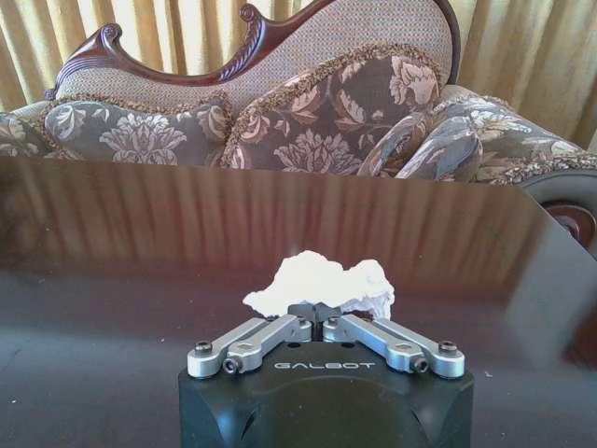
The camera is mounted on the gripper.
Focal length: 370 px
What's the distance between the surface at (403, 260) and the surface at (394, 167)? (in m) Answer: 0.727 metres
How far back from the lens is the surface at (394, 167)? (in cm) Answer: 96.0 centimetres
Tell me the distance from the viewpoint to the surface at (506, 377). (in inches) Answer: 7.6 inches
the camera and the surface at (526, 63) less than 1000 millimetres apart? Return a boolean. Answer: false
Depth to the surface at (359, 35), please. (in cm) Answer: 130.3 centimetres
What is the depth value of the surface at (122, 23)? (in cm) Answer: 188.7 centimetres
